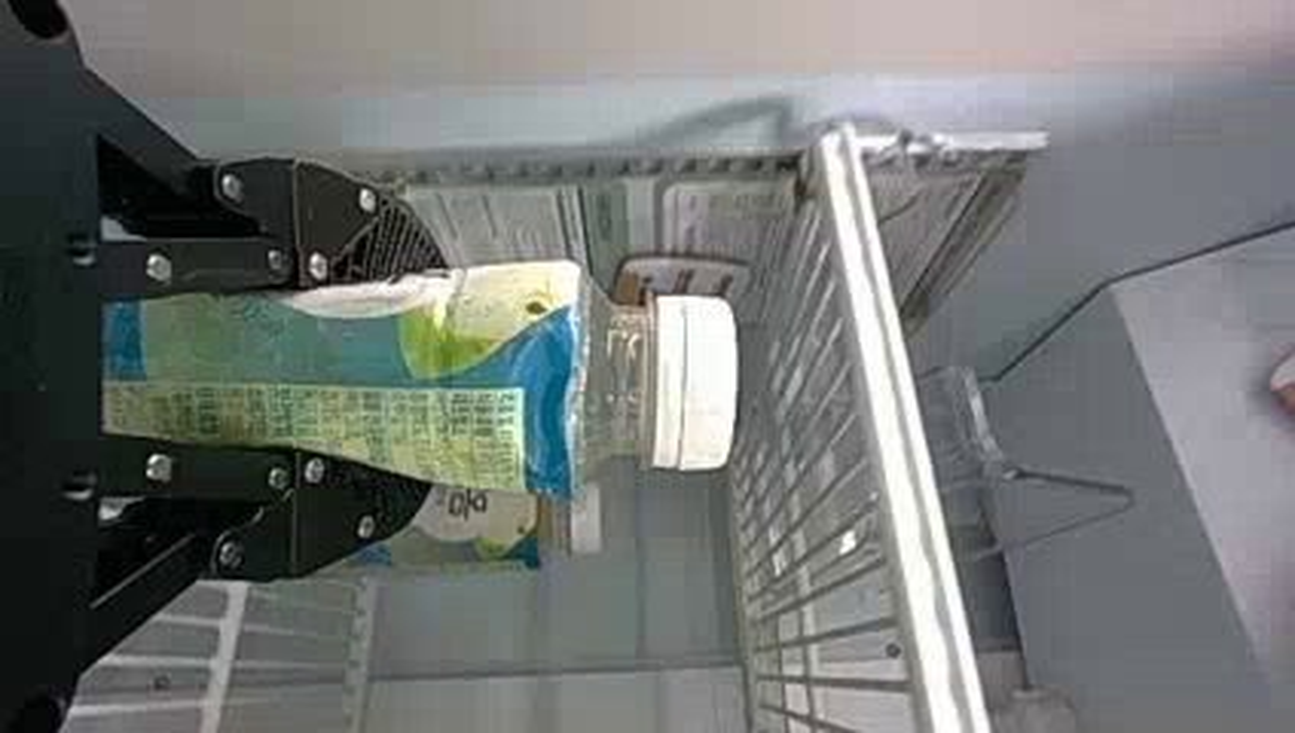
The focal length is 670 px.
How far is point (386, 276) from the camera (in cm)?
15.9
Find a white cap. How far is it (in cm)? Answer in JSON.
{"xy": [694, 343], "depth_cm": 14.6}
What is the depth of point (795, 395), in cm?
32.5
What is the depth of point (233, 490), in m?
0.120
